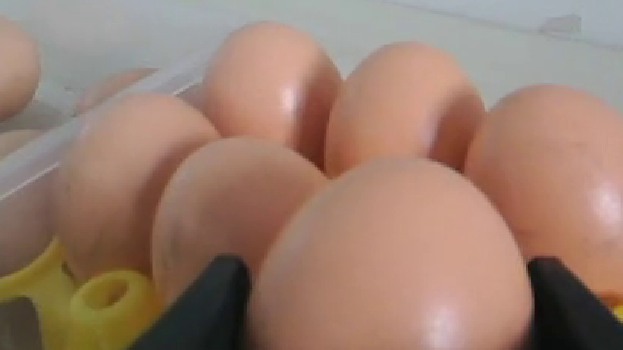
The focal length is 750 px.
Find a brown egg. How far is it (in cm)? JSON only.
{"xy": [387, 325], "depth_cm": 9.0}
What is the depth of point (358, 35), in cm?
36.5
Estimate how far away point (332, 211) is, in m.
0.101
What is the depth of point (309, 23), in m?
0.388
